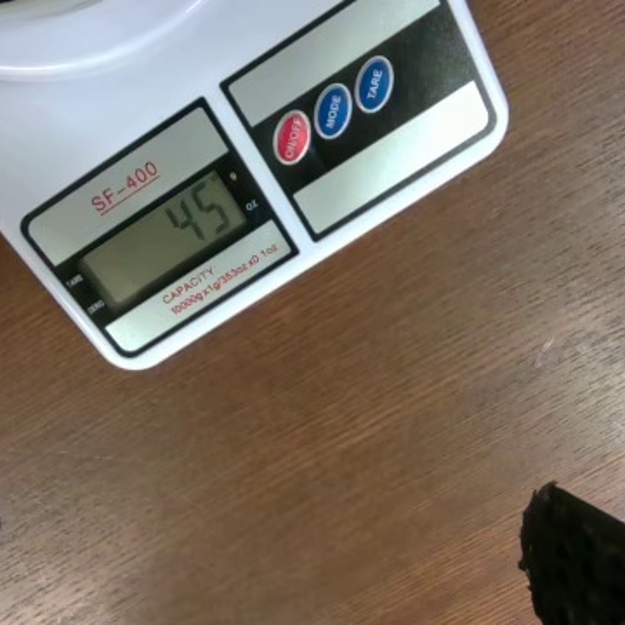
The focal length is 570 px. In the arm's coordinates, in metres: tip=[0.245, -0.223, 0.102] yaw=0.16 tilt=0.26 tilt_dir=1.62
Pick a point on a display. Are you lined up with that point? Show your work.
Display: at (193, 219)
Spot straight below the gripper: (258, 344)
Offset right in the image ≈ -0.021 m
Offset up in the image ≈ 0.045 m
Image right, in the arm's axes = (cos(yaw), sin(yaw)) = (cos(0.16), sin(0.16)) = (0.987, 0.159)
Image up, in the arm's axes = (-sin(yaw), cos(yaw)) = (-0.159, 0.987)
Move = offset right × image right + offset up × image up = -0.021 × (0.987, 0.159) + 0.045 × (-0.159, 0.987) = (-0.028, 0.041) m
New position = tip + move = (0.245, -0.223) + (-0.028, 0.041) = (0.217, -0.182) m
Distance to move = √((-0.028)² + 0.041²) = 0.050 m
Lined up (within 0.02 m)? 0.050 ≥ 0.02, so no
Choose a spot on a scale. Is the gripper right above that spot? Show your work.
Scale: at (183, 139)
Spot straight below the gripper: (258, 344)
Offset right in the image ≈ -0.023 m
Offset up in the image ≈ 0.069 m
Image right, in the arm's axes = (cos(yaw), sin(yaw)) = (cos(0.16), sin(0.16)) = (0.987, 0.159)
Image up, in the arm's axes = (-sin(yaw), cos(yaw)) = (-0.159, 0.987)
Move = offset right × image right + offset up × image up = -0.023 × (0.987, 0.159) + 0.069 × (-0.159, 0.987) = (-0.034, 0.064) m
New position = tip + move = (0.245, -0.223) + (-0.034, 0.064) = (0.211, -0.159) m
Distance to move = √((-0.034)² + 0.064²) = 0.072 m
Lined up (within 0.02 m)? 0.072 ≥ 0.02, so no
